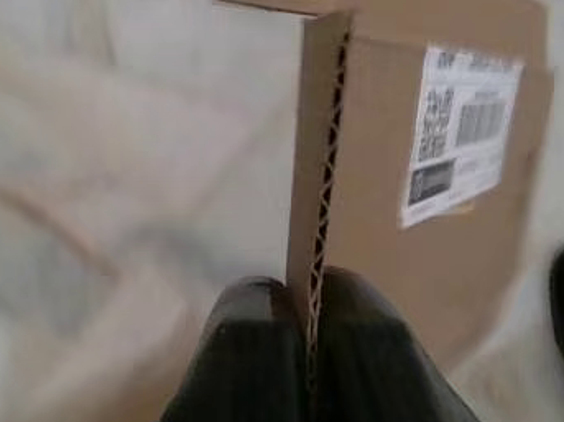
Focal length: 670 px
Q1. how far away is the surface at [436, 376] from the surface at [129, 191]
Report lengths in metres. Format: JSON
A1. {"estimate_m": 0.748}

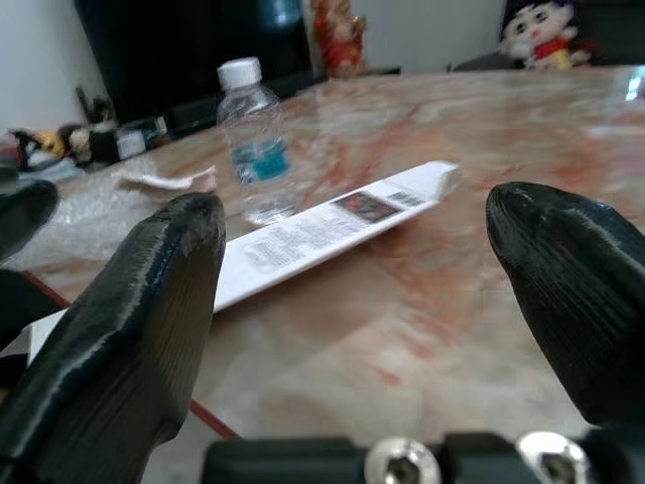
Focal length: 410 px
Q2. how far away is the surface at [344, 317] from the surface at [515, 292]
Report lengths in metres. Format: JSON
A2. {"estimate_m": 0.159}

